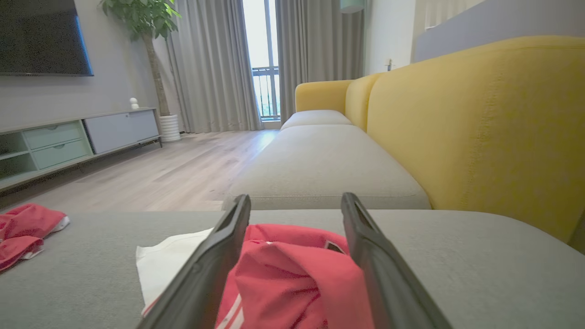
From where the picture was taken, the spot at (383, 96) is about 113.2 cm away.
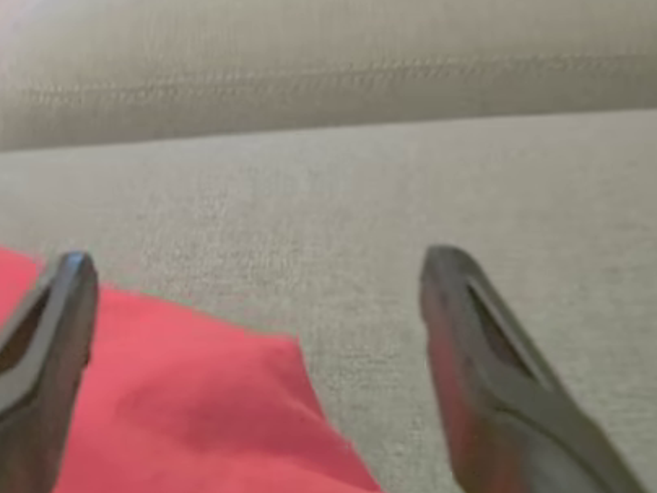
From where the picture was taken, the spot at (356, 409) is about 22.1 cm away.
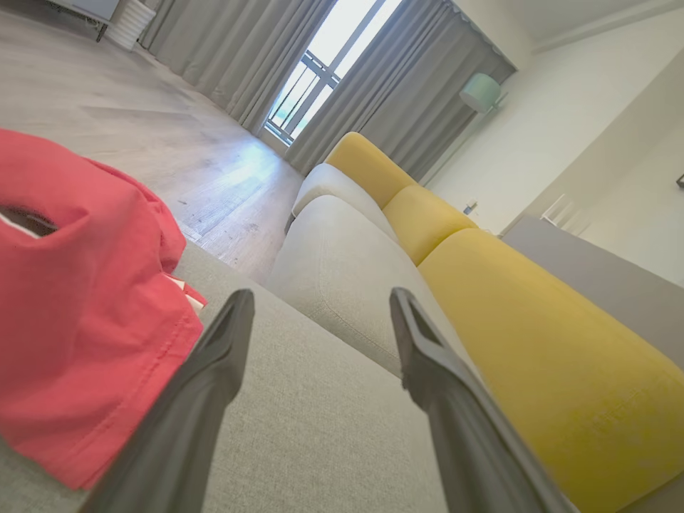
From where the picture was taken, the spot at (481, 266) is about 135.2 cm away.
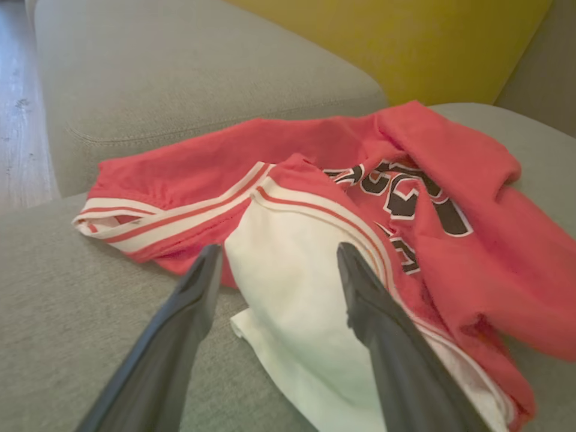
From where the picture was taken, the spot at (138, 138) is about 35.3 cm away.
